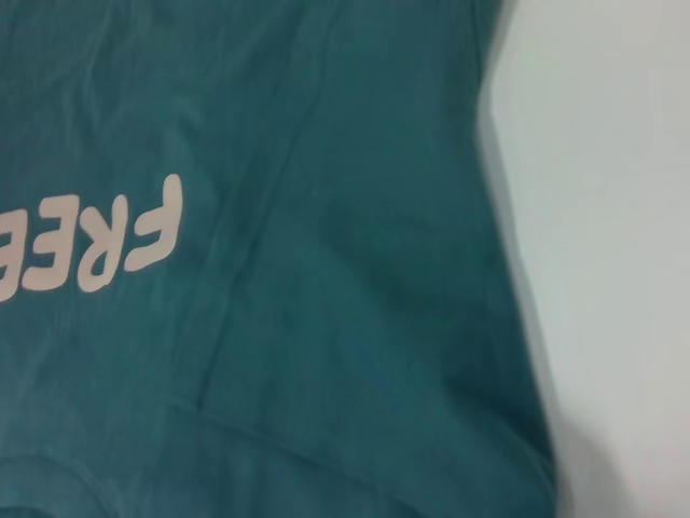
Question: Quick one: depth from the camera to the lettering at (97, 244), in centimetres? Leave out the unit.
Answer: 32.3

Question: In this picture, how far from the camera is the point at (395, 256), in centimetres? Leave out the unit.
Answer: 23.8

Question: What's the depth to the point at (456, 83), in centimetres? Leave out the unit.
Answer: 24.1

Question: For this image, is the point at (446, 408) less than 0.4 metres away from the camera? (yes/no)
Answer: yes

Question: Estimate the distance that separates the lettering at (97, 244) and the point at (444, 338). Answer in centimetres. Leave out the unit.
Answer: 18.9

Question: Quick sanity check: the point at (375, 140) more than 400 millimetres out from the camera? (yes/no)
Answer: no

